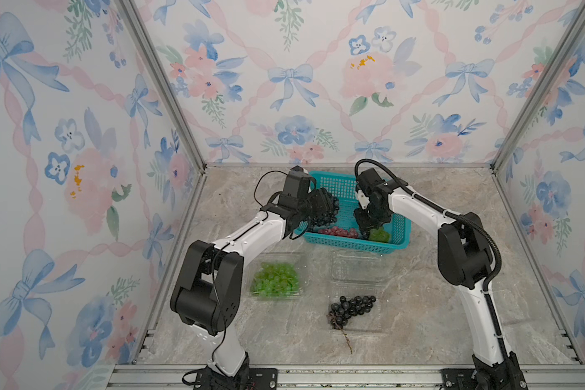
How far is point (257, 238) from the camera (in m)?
0.578
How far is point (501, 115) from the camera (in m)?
1.090
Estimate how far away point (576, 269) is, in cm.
86.6
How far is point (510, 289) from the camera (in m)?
0.914
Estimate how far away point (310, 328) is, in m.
0.845
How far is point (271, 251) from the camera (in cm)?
99.3
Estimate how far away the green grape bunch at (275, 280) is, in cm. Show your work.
Edges: (275, 262), (275, 297)
Actual span ~ 9.7 cm
Apparent span = 297 - 262 = 35 px
Focal length ~ 310 px
Distance = focal length * actual span / apparent span = 310 * 9.7 / 35 = 85.9 cm
